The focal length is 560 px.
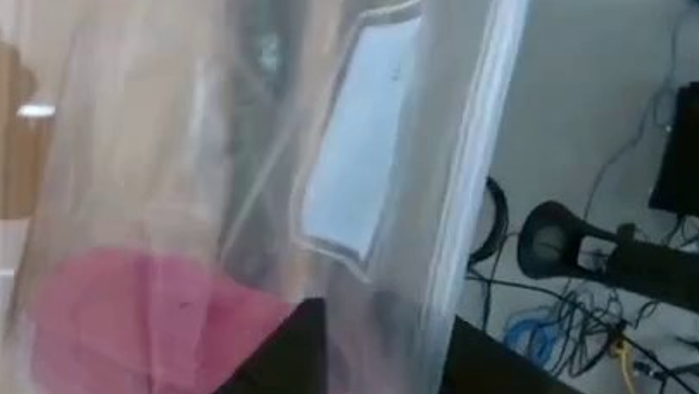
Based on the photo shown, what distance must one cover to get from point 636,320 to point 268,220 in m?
2.27

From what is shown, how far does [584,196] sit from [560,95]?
0.36 m

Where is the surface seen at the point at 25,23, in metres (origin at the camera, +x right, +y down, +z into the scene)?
(-0.102, -0.054, 0.173)

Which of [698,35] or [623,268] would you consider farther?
[698,35]

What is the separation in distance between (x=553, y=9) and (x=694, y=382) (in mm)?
1741

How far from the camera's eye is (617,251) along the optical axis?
158.0 cm

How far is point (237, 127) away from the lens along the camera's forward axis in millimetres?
213

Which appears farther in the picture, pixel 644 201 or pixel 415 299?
pixel 644 201

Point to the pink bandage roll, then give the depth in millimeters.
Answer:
(154, 355), 168 millimeters

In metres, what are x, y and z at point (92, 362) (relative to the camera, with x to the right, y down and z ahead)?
(-0.083, 0.053, 0.172)

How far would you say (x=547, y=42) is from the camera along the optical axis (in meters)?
1.59

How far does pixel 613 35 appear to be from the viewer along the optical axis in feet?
5.74

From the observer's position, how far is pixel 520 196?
165.8 centimetres

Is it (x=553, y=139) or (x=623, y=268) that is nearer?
(x=623, y=268)

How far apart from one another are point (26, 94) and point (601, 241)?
168.9 cm

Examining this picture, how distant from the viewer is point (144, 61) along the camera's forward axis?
195mm

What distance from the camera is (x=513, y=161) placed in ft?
5.29

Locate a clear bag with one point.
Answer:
(285, 227)

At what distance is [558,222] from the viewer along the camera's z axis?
5.694 feet
